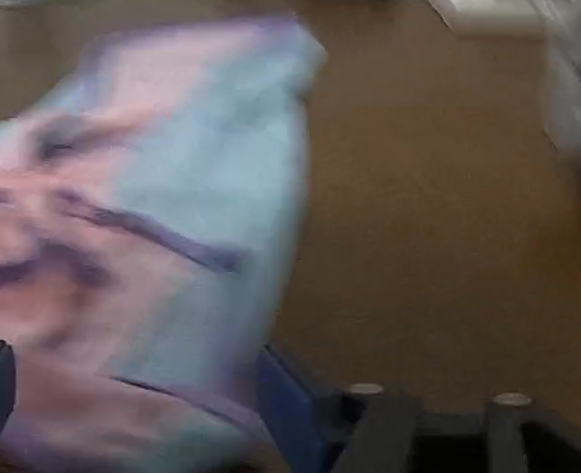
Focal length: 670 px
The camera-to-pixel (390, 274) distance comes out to 29cm.
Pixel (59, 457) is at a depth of 19cm.
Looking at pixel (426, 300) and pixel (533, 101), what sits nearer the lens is pixel (426, 300).
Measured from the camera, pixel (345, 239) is 31cm away.
